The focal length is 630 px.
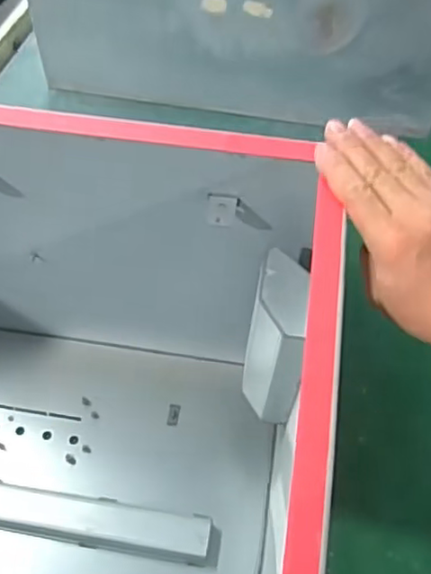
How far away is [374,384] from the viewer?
1344mm

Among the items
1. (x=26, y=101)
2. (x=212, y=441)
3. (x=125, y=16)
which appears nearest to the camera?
(x=212, y=441)

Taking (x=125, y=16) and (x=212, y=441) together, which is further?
(x=125, y=16)

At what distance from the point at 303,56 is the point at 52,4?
31.4 cm

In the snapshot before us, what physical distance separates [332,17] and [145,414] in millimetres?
501

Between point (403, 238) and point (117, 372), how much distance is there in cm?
37.5

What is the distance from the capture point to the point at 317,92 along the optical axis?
0.869 meters

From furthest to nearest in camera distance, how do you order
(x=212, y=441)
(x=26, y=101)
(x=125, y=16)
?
(x=26, y=101), (x=125, y=16), (x=212, y=441)

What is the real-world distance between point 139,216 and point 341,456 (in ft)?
3.191

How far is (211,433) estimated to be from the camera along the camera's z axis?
61.9 centimetres

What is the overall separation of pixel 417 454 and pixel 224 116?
0.828 metres

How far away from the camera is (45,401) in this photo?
0.631 metres

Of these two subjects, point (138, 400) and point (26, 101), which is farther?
point (26, 101)

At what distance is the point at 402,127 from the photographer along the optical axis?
0.871m

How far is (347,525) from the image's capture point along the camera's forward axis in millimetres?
1262

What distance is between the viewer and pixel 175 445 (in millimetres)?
614

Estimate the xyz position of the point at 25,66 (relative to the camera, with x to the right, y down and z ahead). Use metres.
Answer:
(-0.278, -0.317, 0.938)

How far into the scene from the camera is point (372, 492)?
50.81 inches

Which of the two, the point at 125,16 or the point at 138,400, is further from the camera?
the point at 125,16

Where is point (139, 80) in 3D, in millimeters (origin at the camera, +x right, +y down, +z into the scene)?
(-104, -273, 871)

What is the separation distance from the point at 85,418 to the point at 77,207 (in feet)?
0.763

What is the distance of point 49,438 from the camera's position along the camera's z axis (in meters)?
0.608

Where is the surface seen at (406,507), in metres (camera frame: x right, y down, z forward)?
(0.392, 0.460, 1.287)
